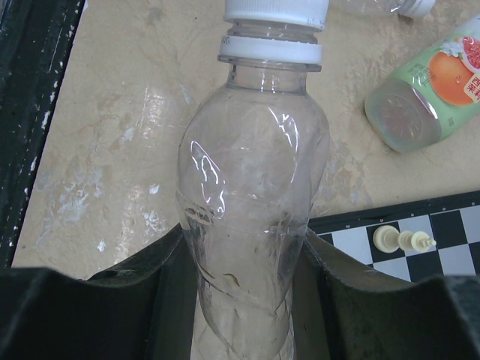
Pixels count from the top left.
(1) Can you estimate how long the white cap at 235,46 is? Answer in a sentence.
Solution: My estimate is 30 millimetres.
(2) Tell me how far into the scene the white cap at 235,46 sits, measured from the camera. Tell me briefly.
Solution: 82 millimetres or so.
(3) Let me know the depth of the bottle at 429,97. Tell me briefly.
Solution: Roughly 247 millimetres.
